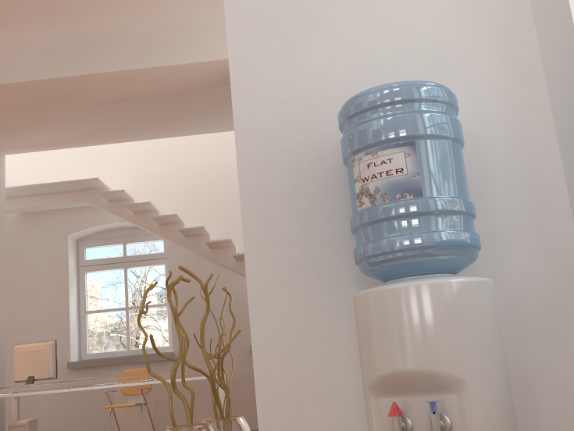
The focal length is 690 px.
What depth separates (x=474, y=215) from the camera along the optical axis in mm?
2052

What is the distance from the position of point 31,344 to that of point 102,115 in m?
2.43

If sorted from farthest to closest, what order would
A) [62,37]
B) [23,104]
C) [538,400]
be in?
[23,104]
[62,37]
[538,400]

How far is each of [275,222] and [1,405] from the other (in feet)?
20.0

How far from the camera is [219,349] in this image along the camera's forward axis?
2.56m

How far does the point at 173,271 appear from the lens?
8861 mm

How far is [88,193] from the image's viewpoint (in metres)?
8.43

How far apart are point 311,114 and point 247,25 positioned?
0.43m

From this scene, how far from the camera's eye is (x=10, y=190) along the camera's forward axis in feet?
26.6

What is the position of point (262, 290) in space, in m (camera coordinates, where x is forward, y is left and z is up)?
(2.36, 0.09, -0.25)

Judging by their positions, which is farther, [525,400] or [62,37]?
[62,37]

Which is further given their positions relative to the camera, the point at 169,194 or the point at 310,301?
the point at 169,194

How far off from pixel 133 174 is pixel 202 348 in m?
6.90

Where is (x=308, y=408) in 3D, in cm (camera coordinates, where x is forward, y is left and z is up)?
(227, -7, -63)

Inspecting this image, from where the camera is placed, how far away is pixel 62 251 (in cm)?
898

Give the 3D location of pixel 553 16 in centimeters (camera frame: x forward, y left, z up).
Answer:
(234, -90, 67)

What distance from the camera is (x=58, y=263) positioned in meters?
8.95

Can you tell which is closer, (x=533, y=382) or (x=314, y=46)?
(x=533, y=382)

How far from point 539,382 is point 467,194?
2.27 ft

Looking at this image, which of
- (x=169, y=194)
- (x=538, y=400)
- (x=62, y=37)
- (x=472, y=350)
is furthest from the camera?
(x=169, y=194)

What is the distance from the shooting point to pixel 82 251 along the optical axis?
9305mm

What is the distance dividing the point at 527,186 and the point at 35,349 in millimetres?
5761

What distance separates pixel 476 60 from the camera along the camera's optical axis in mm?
2497
